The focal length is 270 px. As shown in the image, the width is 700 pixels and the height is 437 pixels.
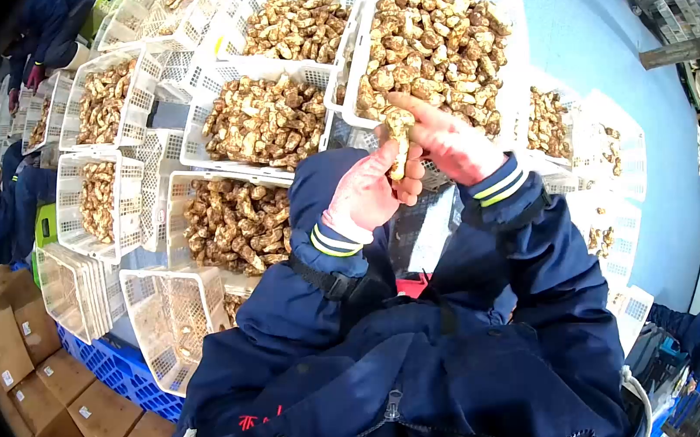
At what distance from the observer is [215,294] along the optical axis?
2.253 feet

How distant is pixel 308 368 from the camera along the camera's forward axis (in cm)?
23.2

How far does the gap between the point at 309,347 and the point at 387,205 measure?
201 mm

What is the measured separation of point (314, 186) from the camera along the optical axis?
407mm

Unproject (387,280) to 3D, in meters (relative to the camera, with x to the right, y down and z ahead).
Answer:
(0.065, 0.109, 0.464)

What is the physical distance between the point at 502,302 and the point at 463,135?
0.343 m

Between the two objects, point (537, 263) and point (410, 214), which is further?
point (410, 214)

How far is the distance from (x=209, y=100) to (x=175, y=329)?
802 mm

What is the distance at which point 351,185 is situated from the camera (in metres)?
0.290

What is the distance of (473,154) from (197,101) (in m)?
0.837

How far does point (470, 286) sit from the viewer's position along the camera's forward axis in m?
0.491

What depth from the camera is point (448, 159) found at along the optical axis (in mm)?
276

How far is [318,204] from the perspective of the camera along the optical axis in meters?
0.399

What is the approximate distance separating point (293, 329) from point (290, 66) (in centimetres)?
73.6

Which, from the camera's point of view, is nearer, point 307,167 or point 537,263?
point 537,263

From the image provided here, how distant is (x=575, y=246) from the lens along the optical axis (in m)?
0.232

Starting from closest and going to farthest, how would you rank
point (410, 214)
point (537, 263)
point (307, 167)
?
point (537, 263), point (307, 167), point (410, 214)

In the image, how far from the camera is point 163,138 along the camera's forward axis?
0.692 m

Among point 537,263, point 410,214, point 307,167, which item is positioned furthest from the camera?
point 410,214

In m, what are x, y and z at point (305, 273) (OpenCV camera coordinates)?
(-0.053, 0.065, 0.310)

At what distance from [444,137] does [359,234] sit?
0.485 feet

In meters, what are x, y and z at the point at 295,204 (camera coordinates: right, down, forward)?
(-0.086, -0.023, 0.422)
